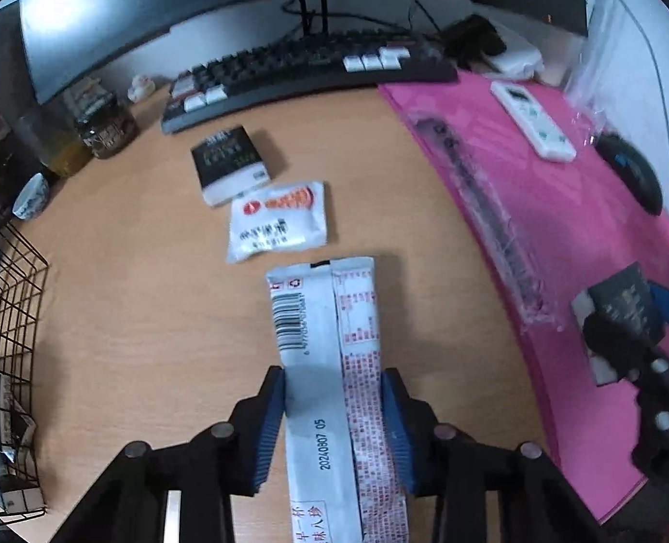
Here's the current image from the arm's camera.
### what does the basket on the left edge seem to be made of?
black metal wire

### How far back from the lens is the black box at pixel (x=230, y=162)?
0.188 meters.

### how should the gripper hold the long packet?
grip it gently by its sides so the wrapper doesn't get crushed or torn.

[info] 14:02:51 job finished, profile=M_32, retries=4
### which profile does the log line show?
M_32

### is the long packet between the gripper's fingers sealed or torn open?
it looks sealed.

